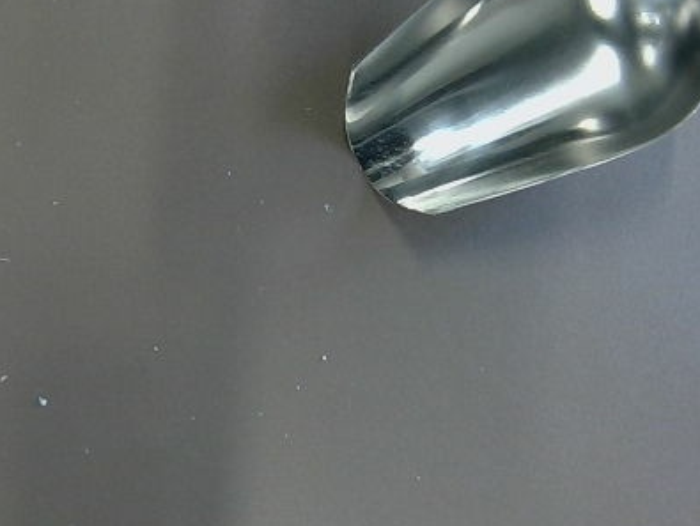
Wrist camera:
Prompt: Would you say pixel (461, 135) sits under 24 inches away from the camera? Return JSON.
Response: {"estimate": true}

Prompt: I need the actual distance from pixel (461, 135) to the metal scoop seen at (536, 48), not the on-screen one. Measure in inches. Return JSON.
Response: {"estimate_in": 2}

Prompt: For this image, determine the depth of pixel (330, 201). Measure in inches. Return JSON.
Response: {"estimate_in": 14}

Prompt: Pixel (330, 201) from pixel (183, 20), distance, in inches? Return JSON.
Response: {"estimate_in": 4}

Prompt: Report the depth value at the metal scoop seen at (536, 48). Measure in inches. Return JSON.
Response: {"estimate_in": 13}

